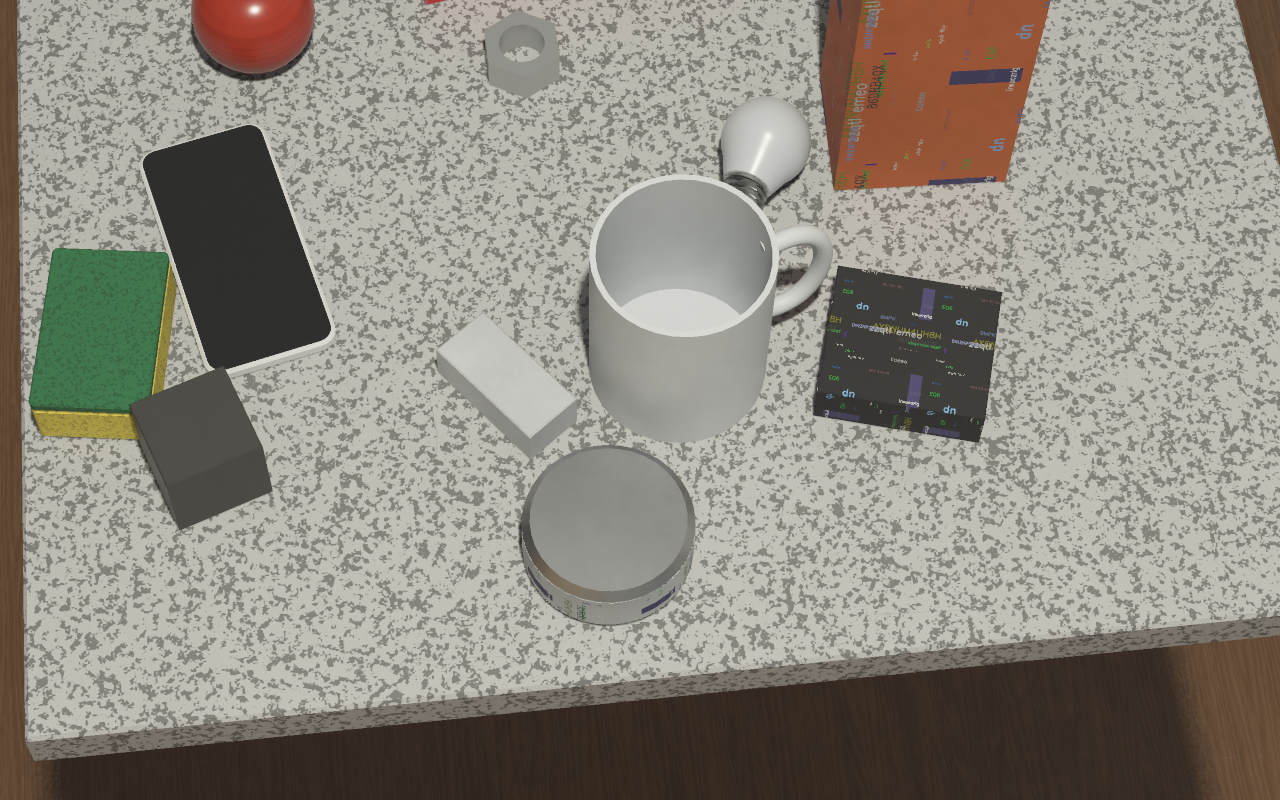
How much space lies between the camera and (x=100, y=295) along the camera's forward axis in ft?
4.538

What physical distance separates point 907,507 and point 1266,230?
259mm

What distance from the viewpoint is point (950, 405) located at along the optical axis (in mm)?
1371

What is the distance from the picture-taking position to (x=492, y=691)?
4.345ft

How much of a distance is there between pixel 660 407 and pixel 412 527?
0.451 ft

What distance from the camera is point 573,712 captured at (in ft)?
7.378

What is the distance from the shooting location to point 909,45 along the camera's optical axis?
1.348m

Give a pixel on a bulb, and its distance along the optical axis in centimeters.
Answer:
(764, 146), 142.4 centimeters

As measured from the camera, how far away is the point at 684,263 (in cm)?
140.4

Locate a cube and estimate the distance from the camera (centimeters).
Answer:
(201, 447), 132.7 centimeters

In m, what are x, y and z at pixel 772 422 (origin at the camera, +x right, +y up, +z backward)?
(0.068, -0.011, -1.396)

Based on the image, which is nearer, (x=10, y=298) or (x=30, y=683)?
(x=30, y=683)

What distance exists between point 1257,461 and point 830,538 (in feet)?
0.733

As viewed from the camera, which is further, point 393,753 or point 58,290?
point 393,753

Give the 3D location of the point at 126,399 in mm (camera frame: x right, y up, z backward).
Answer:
(-254, 0, -1356)

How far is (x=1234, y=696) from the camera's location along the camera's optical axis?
7.435 feet

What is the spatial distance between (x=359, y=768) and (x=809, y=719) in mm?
370

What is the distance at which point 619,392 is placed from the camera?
1.366 metres

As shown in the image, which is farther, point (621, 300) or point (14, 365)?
point (14, 365)
